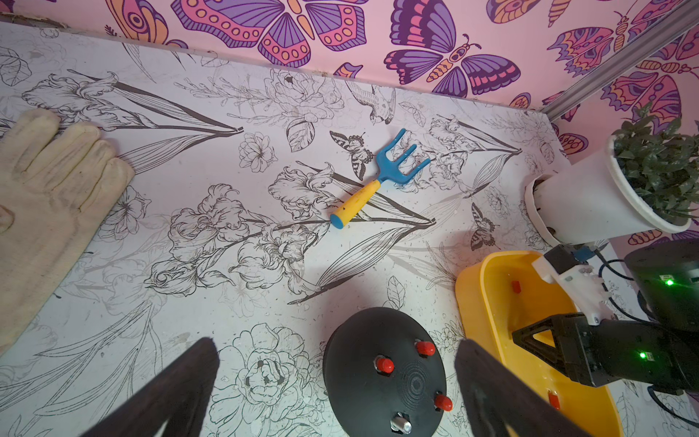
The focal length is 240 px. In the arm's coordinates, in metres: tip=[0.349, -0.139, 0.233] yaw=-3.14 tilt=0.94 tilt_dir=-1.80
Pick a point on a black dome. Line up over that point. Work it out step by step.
Black dome: at (363, 401)
Where the gripper would land: (280, 343)
Offset right in the picture ≈ 0.059 m
Offset up in the picture ≈ -0.038 m
Picture right, in the arm's axes = (cos(yaw), sin(yaw)) = (cos(-3.14), sin(-3.14)) = (-1.000, -0.002)
Picture up, in the arm's axes = (-sin(yaw), cos(yaw)) = (0.002, -1.000)
Move = offset right * picture right + offset up * picture up = 0.059 * (-1.000, -0.002) + (-0.038) * (0.002, -1.000) = (-0.059, 0.038) m
Target = tip + move = (0.349, -0.139) + (-0.059, 0.038) = (0.290, -0.101) m
Distance to move = sqrt((-0.059)^2 + 0.038^2) = 0.070 m
Lined up before moving (within 0.02 m)? 0.070 >= 0.02, so no
